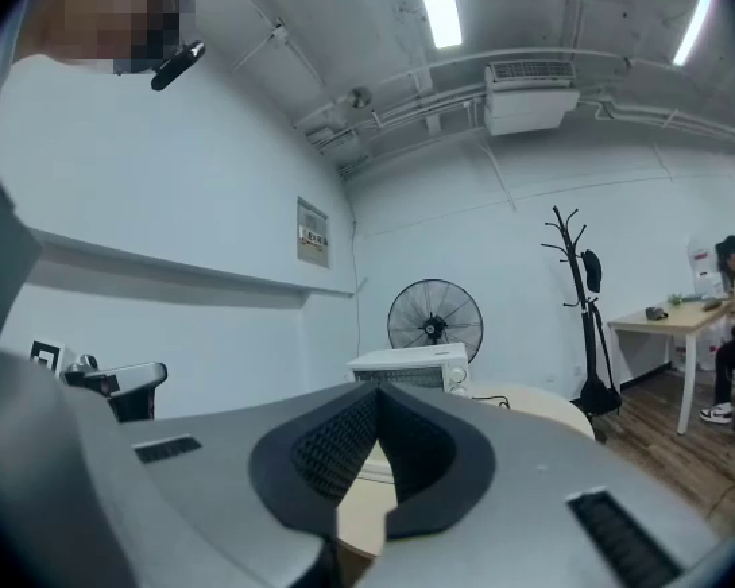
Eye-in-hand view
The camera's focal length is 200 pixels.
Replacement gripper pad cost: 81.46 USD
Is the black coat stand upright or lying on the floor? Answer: Standing upright
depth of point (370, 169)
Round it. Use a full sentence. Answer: The camera sees point (370, 169) at a depth of 2.3 metres.
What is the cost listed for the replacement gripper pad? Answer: 81.46 USD
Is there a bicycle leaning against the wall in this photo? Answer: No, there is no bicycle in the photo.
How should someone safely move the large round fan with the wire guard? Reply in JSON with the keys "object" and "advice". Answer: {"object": "fan", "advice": "Switch it off and unplug it, let the blades stop, then lift it by its stand or frame and keep fingers out of the guard."}
